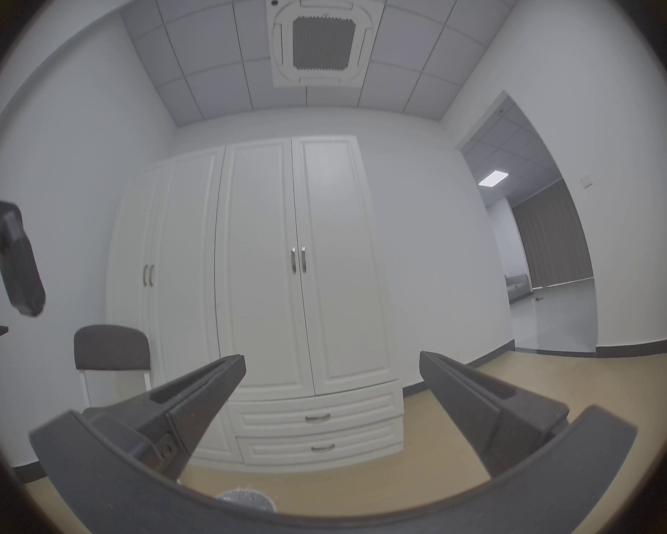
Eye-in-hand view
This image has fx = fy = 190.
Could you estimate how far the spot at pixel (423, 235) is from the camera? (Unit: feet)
~5.1 feet
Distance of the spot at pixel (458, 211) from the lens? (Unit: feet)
~5.5 feet
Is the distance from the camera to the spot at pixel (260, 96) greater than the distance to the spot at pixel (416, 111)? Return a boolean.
false
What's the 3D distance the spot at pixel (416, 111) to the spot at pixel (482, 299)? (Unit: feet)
~7.7 feet
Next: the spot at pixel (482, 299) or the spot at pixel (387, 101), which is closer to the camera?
the spot at pixel (482, 299)
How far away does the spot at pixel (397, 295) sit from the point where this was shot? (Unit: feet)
~4.6 feet
